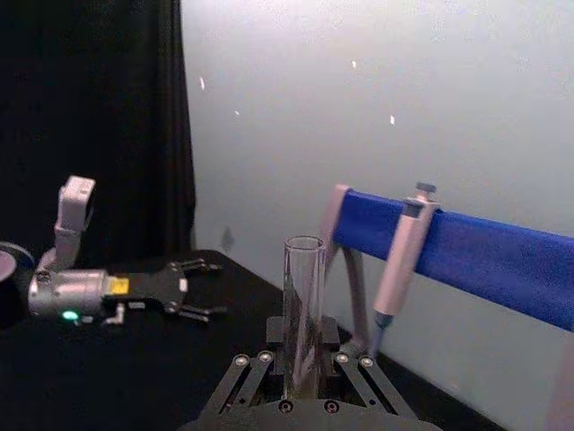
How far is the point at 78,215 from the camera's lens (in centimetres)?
34.7

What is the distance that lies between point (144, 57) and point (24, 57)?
10.76 inches

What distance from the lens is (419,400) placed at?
46.5 centimetres

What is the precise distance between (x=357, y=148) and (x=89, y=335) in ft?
1.765

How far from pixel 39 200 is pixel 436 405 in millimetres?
971

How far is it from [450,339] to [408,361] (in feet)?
0.277

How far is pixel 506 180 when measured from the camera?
0.399m

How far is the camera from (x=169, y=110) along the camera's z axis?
1009 millimetres

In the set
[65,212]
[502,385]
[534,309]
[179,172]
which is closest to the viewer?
[534,309]

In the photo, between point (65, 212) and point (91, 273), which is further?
point (91, 273)

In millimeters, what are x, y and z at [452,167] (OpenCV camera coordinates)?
(213, -61, 447)

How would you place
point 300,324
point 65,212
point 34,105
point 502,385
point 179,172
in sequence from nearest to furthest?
point 300,324, point 65,212, point 502,385, point 34,105, point 179,172

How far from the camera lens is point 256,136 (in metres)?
0.785

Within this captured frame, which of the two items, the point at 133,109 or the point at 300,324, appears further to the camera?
the point at 133,109

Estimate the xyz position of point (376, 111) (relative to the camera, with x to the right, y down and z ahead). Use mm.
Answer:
(137, -156, 528)

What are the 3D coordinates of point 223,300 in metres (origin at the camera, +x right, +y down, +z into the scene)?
(-0.125, 0.173, 0.721)

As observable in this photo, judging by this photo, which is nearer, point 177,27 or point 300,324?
point 300,324

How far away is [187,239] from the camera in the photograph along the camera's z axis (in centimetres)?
111.5

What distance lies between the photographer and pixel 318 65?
0.607 metres

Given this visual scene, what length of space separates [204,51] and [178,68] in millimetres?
124

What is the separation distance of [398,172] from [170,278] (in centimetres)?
35.0

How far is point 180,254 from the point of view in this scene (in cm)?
97.2

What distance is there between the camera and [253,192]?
825mm
